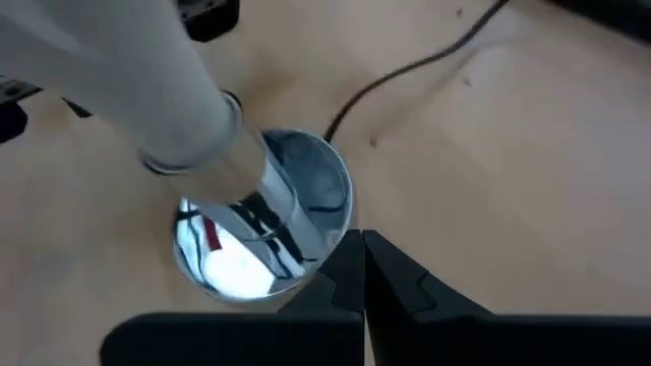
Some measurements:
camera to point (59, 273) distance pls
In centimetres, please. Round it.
20 centimetres
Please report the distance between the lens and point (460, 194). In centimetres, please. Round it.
17 centimetres
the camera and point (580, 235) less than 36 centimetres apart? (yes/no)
Yes
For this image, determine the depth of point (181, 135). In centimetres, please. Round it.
11 centimetres
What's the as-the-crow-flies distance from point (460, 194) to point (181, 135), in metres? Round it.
0.13 metres
